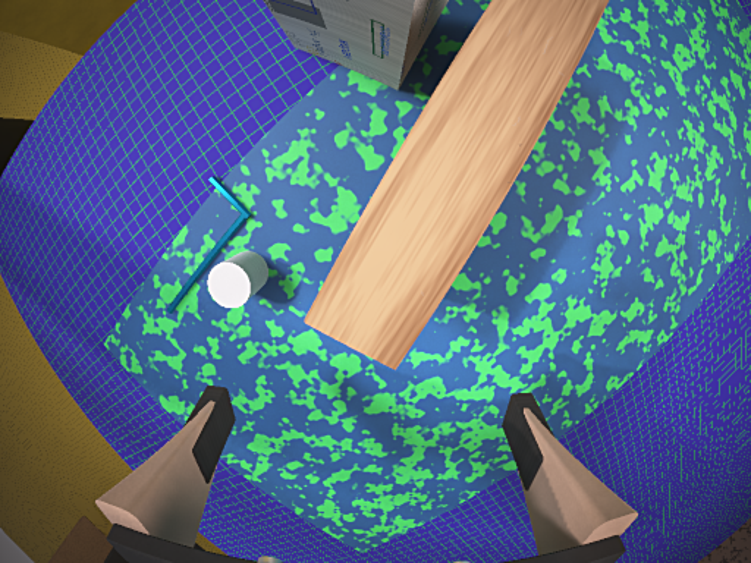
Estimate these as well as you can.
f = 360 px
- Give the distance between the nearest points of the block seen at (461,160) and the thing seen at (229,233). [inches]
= 1.9
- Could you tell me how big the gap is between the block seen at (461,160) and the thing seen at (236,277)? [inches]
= 1.5
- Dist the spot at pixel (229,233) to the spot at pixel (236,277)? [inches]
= 1.2
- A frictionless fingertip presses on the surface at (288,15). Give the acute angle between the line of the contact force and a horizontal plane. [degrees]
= 0
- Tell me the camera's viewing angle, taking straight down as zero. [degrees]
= 15
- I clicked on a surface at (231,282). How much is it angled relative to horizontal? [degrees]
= 0
